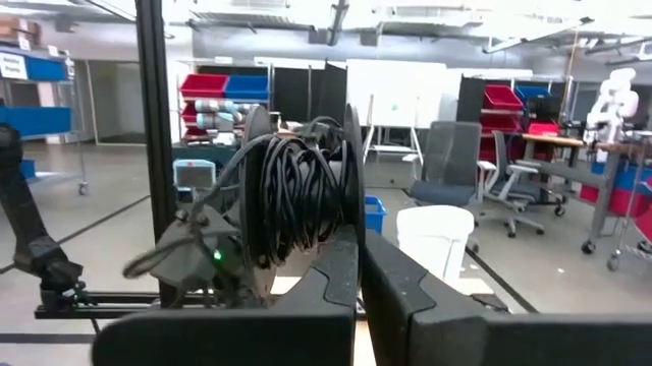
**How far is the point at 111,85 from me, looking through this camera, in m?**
Approximately 5.504 m.

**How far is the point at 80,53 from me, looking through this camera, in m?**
Approximately 5.202 m.

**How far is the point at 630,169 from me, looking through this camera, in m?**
Approximately 2.647 m.

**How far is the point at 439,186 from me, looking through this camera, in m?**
Approximately 2.864 m.

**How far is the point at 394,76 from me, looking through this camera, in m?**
Approximately 4.712 m.

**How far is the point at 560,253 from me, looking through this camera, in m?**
Approximately 2.868 m.

